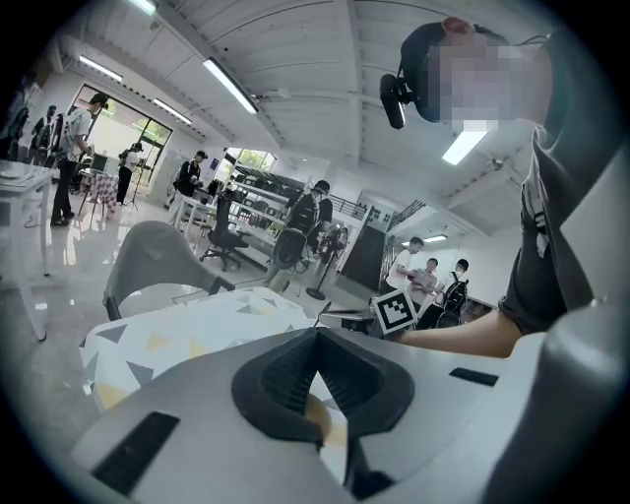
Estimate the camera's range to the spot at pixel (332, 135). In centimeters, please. About 236.8 cm
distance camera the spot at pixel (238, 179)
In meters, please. About 2.996 m
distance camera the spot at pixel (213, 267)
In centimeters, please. About 195.8 cm
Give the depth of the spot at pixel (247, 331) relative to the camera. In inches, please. About 15.5 in
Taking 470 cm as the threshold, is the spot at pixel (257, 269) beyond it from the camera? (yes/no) No
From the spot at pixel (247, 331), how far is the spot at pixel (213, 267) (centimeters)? About 204.1 cm
